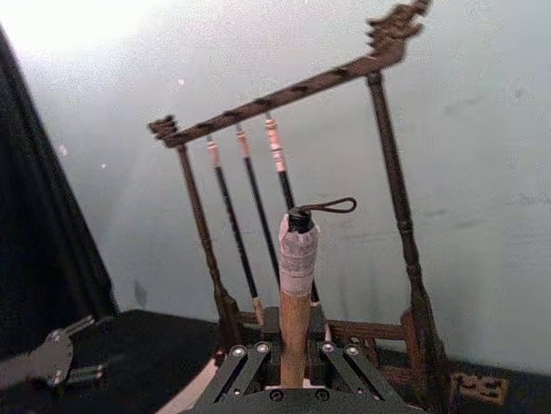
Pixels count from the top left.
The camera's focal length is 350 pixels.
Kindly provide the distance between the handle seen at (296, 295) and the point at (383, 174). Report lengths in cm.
It's about 31.1 cm.
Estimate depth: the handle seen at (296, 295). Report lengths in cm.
13.0 cm.
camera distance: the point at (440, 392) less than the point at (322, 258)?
Yep
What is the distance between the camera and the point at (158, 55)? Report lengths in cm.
The camera is 58.8 cm from the point at (158, 55).
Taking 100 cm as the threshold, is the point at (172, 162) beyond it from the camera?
Nope
